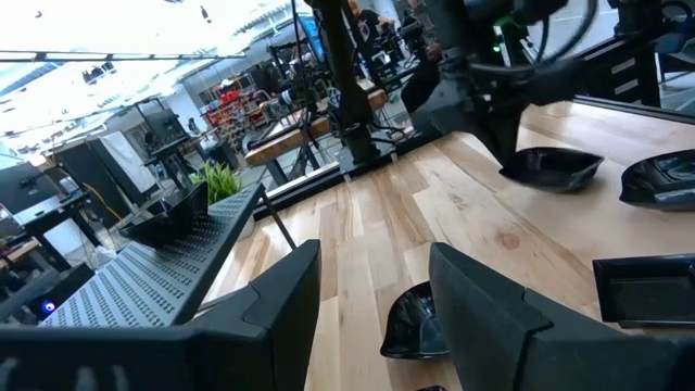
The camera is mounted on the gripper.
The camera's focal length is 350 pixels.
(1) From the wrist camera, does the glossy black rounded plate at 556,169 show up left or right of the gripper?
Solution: right
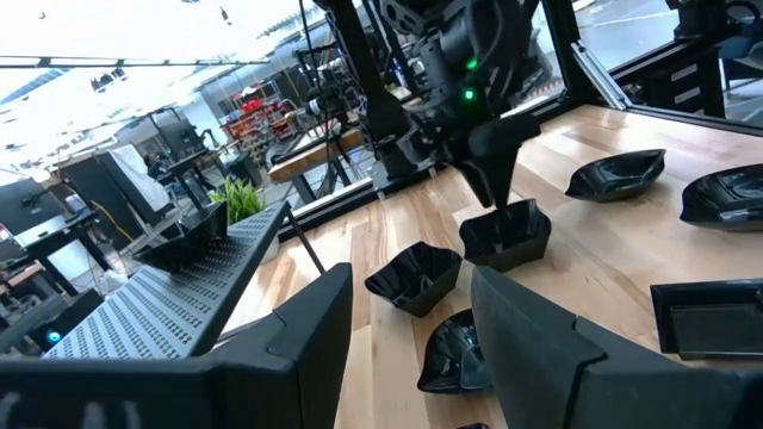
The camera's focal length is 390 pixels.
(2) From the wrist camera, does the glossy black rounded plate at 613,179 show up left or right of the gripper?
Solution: right
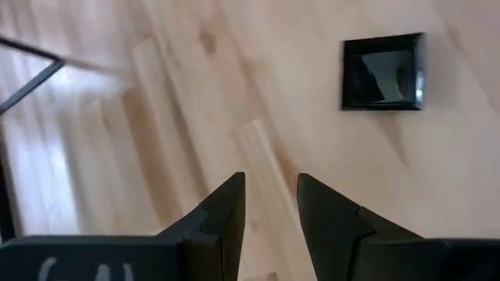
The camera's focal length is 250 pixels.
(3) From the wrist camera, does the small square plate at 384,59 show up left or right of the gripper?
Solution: right
